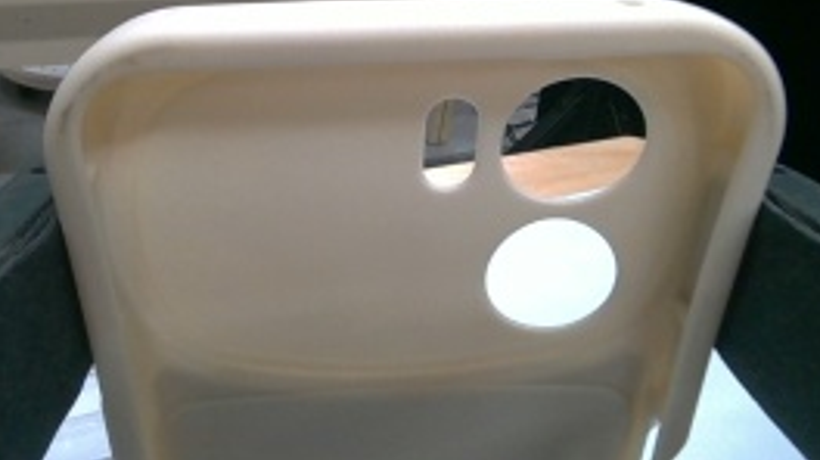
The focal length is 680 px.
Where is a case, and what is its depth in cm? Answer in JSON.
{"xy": [337, 371], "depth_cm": 8.7}
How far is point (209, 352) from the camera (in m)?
0.09
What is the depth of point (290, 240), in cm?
8.0
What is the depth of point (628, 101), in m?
1.56
